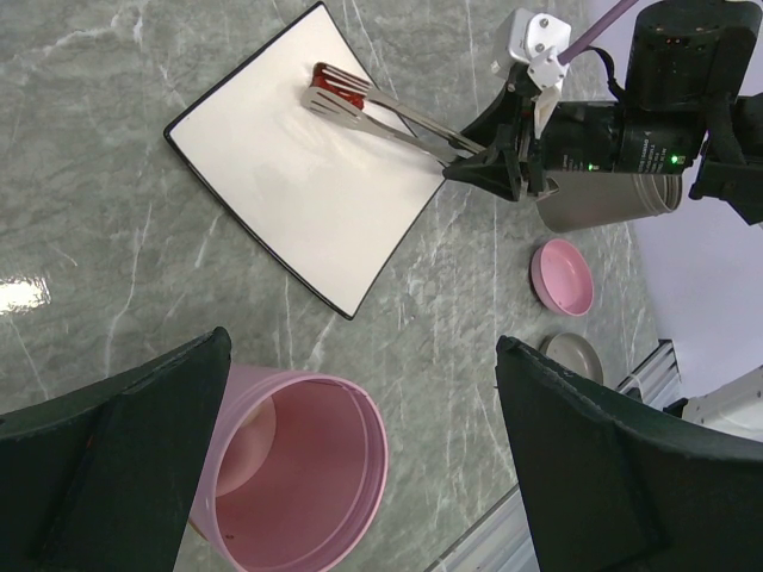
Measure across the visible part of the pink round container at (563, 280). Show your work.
Real span ≈ 11.1 cm
Edge pixels: (545, 245), (580, 315)
Span in the image = √((580 - 545)² + (315 - 245)²) = 78 px
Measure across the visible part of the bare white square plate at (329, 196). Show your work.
Real span ≈ 21.2 cm
Edge pixels: (240, 66), (394, 248)
Span in the image = √((394 - 240)² + (248 - 66)²) = 238 px
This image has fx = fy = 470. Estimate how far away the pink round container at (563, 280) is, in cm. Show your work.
Depth = focal length · real span / span in the image = 470 · 11.1 / 78 = 66.9 cm
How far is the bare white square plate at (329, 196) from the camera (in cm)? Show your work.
Depth = focal length · real span / span in the image = 470 · 21.2 / 238 = 41.9 cm
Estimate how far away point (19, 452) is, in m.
0.06
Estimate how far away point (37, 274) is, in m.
0.30
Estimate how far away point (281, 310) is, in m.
0.41
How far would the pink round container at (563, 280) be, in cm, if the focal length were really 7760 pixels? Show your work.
Depth = focal length · real span / span in the image = 7760 · 11.1 / 78 = 1104.3 cm
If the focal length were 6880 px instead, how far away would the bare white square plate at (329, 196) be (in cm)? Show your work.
Depth = focal length · real span / span in the image = 6880 · 21.2 / 238 = 612.8 cm
